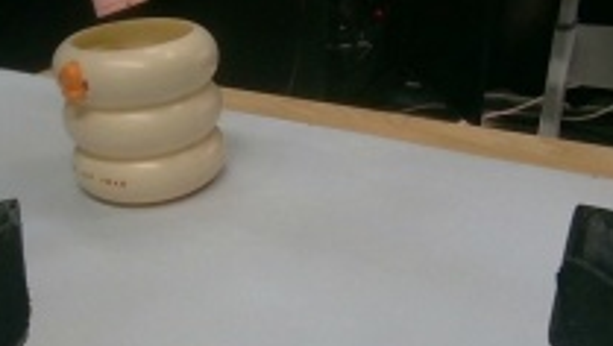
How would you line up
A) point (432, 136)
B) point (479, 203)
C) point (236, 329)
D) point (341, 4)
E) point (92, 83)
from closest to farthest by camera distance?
1. point (236, 329)
2. point (92, 83)
3. point (479, 203)
4. point (432, 136)
5. point (341, 4)

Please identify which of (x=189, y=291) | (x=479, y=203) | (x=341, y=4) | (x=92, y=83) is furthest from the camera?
(x=341, y=4)

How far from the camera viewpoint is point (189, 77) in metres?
0.373

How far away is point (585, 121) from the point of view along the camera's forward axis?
6.631 ft

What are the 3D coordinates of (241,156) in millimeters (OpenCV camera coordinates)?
(-47, -11, 457)

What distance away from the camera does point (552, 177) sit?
0.420m

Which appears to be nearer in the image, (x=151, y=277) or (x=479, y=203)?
(x=151, y=277)

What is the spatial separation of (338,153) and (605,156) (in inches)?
7.67

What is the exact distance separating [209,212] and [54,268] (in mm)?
99

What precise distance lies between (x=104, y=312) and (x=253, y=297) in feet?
0.241

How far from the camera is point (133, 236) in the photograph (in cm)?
36.2

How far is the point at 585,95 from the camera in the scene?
200.8 centimetres

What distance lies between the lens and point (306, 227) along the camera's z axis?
1.212 feet

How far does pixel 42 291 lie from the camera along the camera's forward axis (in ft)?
1.029

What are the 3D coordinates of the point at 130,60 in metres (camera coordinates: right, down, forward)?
(-0.100, -0.064, 0.353)

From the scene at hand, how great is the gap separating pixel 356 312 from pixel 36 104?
0.412 metres

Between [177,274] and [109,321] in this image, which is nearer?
[109,321]

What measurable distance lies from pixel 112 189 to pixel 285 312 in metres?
0.147

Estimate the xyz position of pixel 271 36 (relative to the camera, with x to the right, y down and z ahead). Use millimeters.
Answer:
(-97, -354, 1683)

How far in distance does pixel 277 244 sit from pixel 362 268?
50mm

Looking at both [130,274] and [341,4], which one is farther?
[341,4]

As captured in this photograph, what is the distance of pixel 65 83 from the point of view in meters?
0.357

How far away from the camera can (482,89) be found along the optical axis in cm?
177.9
